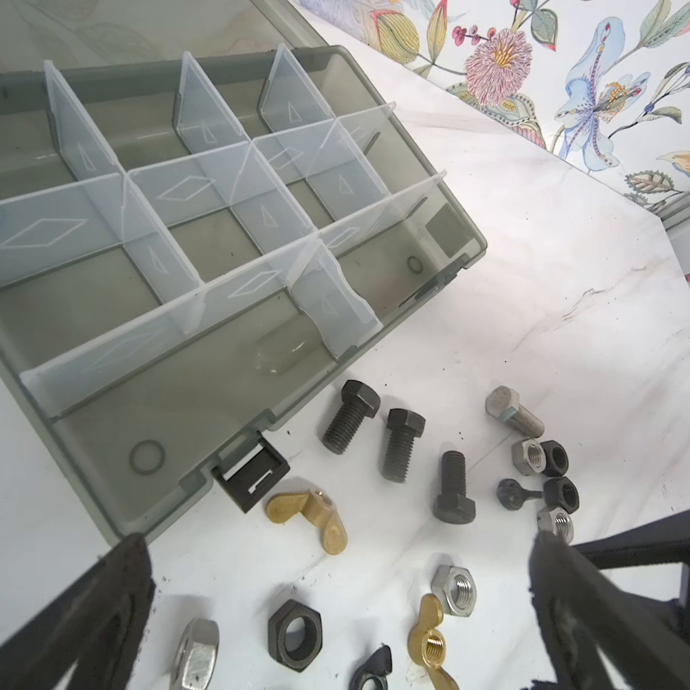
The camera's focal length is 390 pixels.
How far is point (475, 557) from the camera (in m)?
0.258
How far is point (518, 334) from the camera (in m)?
0.368
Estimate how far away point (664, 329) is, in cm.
52.0
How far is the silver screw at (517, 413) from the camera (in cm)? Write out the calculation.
Actual size ≈ 5.3 cm
Opposite edges: (489, 394), (544, 431)
Apparent size = √((544 − 489)² + (431 − 394)²) = 66 px
Distance from the camera = focal length × actual size ÷ apparent size = 390 × 5.3 ÷ 66 = 31.3 cm
